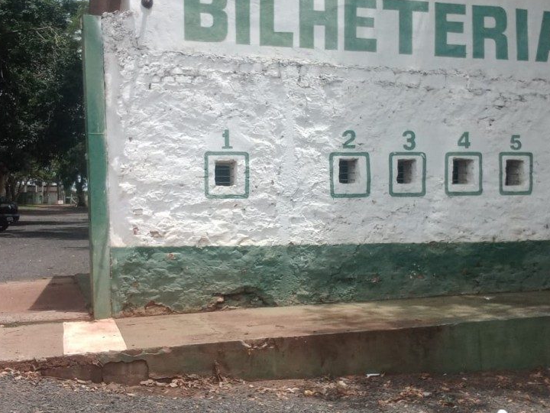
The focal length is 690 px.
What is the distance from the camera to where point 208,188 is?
23.0ft

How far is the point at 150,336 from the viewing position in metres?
6.01

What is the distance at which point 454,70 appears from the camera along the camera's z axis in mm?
7782

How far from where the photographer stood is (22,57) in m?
20.5

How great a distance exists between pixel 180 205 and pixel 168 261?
57cm

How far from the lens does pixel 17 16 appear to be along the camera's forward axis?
1925 cm

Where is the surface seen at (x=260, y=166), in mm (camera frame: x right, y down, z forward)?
(-155, -417, 7163)

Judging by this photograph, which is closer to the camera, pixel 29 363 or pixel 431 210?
pixel 29 363

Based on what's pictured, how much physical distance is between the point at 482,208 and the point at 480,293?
3.20 feet

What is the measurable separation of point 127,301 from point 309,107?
8.97 ft

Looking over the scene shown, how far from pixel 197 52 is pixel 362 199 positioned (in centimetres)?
235

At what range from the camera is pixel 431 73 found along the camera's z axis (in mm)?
7705

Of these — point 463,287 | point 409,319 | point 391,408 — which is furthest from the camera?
point 463,287

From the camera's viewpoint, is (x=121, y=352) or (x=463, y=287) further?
(x=463, y=287)

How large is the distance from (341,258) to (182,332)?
2.08 metres

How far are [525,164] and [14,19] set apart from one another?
52.2 feet

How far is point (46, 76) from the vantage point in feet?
69.9

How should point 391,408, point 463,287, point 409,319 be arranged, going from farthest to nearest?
point 463,287 > point 409,319 > point 391,408

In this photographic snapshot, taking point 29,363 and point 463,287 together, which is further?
point 463,287

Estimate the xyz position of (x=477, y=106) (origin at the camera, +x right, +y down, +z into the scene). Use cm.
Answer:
(231, -114, 784)

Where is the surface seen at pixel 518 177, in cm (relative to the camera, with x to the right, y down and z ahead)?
(286, -35, 808)

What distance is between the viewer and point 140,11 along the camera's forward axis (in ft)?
22.4

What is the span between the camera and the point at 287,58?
7.27 m
